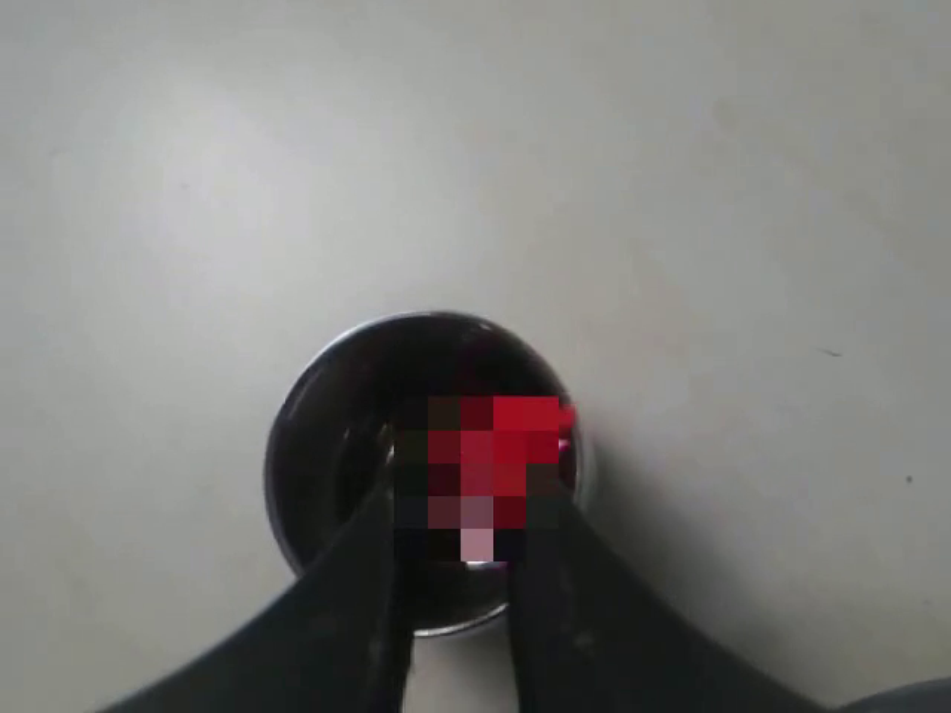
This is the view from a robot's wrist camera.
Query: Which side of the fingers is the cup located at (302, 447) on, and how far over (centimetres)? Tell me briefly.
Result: Should be 3.8 centimetres left.
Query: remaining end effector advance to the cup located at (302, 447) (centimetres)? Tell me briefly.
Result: 4.6 centimetres ahead.
